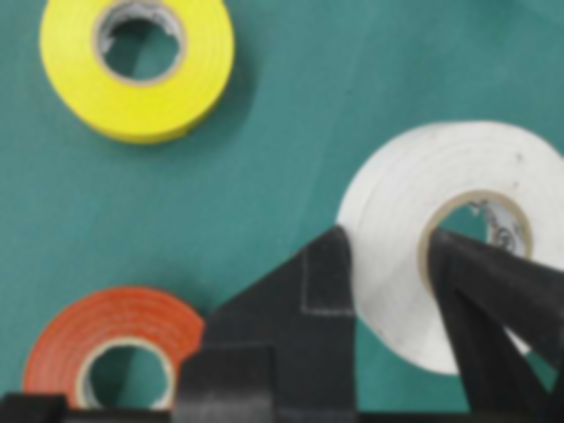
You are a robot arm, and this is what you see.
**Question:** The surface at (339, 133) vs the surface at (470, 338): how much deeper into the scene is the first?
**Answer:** around 12.1 cm

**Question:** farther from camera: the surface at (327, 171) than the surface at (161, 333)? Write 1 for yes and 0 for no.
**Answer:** 1

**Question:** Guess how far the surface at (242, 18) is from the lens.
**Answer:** around 25.6 cm

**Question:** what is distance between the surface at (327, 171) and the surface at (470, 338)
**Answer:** around 13.1 cm

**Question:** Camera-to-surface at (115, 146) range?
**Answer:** around 24.3 cm

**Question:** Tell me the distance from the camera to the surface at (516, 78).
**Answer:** around 27.5 cm

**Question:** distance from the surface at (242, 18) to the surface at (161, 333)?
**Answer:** around 14.2 cm

